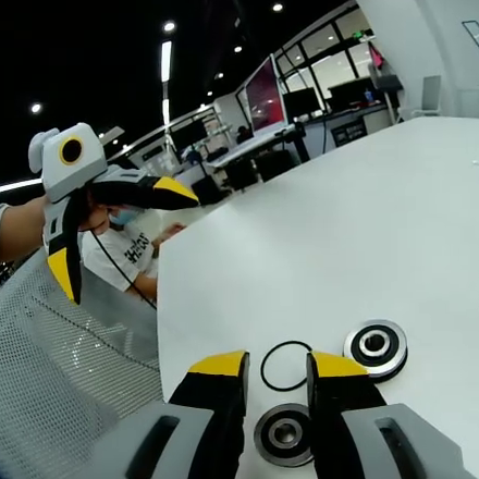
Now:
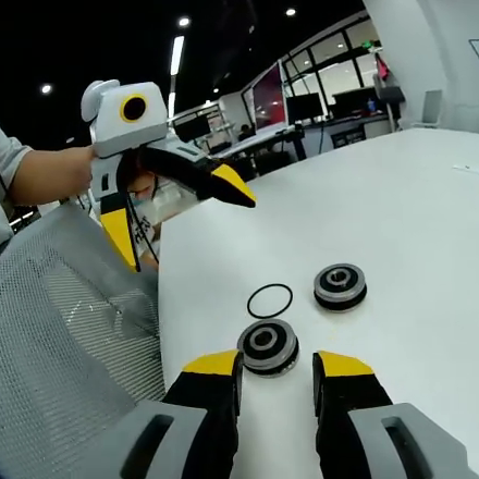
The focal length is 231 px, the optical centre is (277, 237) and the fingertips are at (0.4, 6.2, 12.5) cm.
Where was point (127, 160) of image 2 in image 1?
[75, 200]
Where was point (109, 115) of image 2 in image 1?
[51, 163]
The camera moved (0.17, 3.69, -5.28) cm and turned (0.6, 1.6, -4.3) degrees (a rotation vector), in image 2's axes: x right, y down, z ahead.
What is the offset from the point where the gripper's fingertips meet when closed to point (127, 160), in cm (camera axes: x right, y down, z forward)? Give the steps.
Match in image 1: (75, 200)
Lens distortion: too large to triangulate
Depth ≈ 18.7 cm
Right of the camera ≈ -15.1 cm
Down from the camera ≈ -7.7 cm
Offset = (right, down, depth) - fingertips = (-15.1, -7.7, 18.7) - (0.4, 6.2, 12.5) = (-15.5, -13.9, 6.2) cm
Between the fingers? no
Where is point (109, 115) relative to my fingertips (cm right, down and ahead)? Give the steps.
Match in image 1: (51, 163)
Lens distortion: too large to triangulate
Depth ≈ 13.9 cm
Right of the camera ≈ -14.6 cm
Down from the camera ≈ -10.5 cm
Offset = (right, down, depth) - fingertips = (-14.6, -10.5, 13.9) - (0.4, 6.2, 12.5) = (-15.0, -16.7, 1.4) cm
Between the fingers? no
